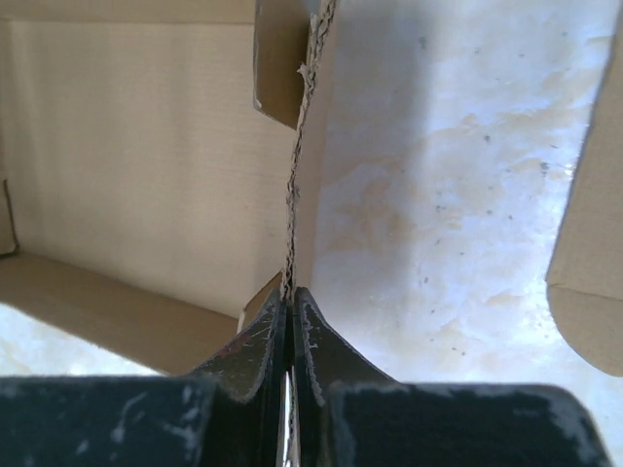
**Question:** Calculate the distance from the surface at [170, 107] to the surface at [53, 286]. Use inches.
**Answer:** 6.3

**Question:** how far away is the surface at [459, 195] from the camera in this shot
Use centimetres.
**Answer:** 21.8

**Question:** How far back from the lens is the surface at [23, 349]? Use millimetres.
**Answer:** 381

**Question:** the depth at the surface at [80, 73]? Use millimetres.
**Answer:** 281

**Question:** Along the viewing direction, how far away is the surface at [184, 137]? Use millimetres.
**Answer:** 265

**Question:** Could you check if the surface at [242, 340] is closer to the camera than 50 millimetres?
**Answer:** no

